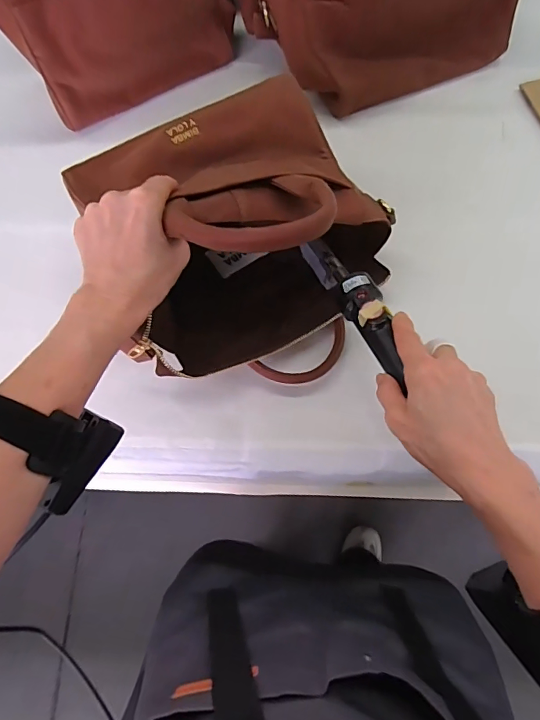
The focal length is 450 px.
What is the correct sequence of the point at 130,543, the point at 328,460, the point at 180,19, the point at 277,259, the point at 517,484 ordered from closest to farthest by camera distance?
the point at 517,484 < the point at 328,460 < the point at 277,259 < the point at 180,19 < the point at 130,543

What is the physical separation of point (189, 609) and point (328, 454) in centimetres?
25.2

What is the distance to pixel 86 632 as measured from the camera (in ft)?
3.764

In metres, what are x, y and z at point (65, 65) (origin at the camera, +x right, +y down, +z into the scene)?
(-0.238, -0.343, 0.519)

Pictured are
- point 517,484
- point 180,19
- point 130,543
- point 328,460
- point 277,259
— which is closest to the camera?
point 517,484

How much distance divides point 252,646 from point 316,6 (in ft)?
2.195

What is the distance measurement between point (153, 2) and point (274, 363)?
1.439ft

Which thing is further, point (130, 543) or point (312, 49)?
point (130, 543)

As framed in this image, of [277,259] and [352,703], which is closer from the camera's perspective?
[352,703]

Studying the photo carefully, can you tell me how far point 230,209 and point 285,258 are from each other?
5.76 inches

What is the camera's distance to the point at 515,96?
0.552 metres

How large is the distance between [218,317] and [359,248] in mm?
163

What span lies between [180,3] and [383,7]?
0.235m

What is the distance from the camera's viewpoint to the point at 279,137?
0.416m

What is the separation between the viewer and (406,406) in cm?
30.9

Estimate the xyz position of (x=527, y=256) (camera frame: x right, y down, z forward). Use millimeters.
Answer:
(279, -112, 483)

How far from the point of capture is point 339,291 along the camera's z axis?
0.396 meters

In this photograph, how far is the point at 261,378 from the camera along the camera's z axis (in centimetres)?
43.6

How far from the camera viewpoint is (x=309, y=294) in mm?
467

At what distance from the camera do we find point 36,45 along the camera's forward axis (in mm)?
488

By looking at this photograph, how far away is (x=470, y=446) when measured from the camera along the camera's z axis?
0.901 ft

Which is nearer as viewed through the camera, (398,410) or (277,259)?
(398,410)

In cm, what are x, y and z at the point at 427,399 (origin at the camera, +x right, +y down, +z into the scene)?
(10.4, 2.6, 29.4)
